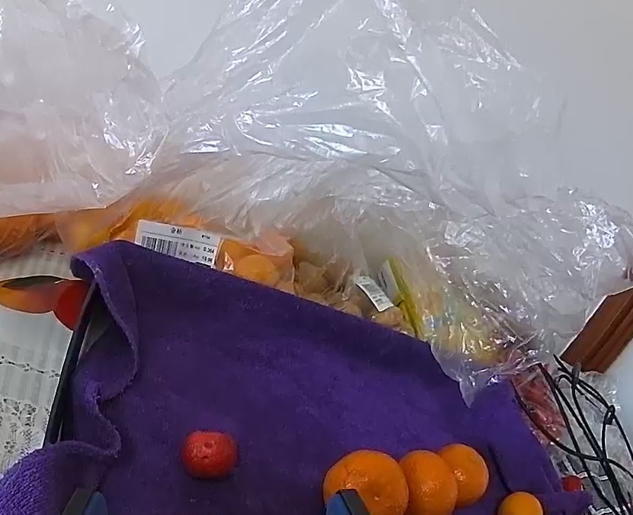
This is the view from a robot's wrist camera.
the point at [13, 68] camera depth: 0.158 meters
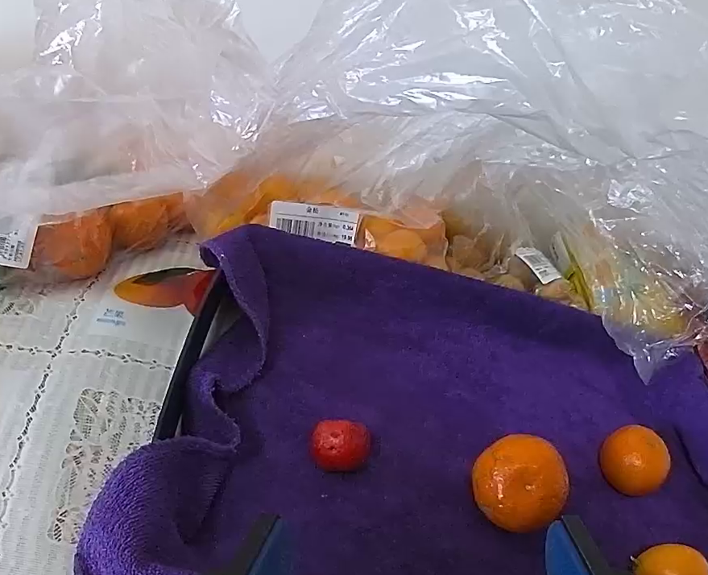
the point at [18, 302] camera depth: 0.240 meters
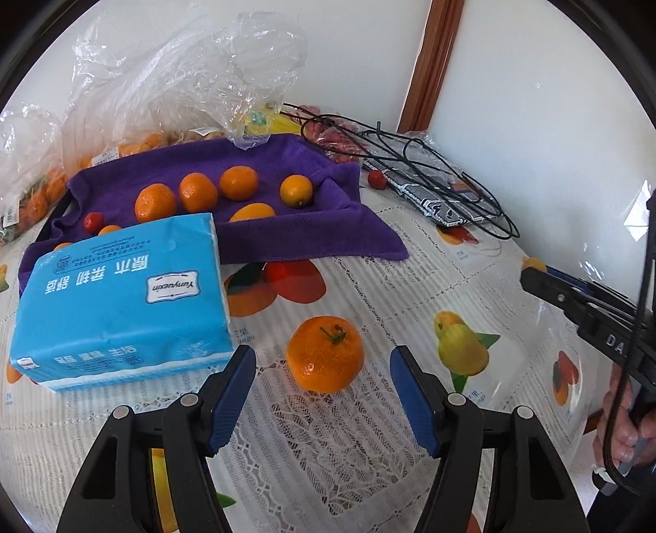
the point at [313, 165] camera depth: 0.261 meters
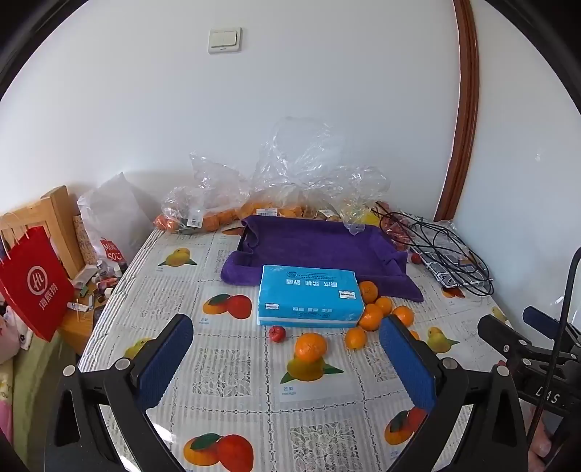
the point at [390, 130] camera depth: 0.564 meters
